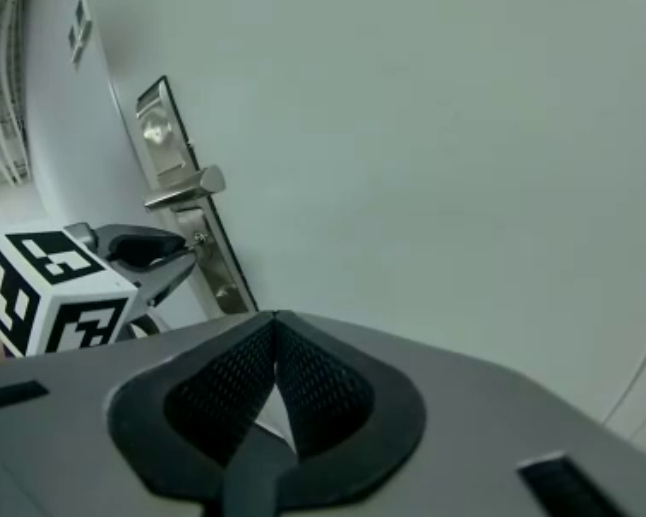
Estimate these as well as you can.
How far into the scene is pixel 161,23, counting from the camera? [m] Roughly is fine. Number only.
0.16
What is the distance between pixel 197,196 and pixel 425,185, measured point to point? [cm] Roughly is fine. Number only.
17
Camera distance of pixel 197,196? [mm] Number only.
187
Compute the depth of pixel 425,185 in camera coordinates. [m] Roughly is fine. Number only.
0.18
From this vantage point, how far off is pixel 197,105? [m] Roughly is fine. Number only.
0.20
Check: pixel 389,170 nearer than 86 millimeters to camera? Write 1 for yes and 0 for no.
0
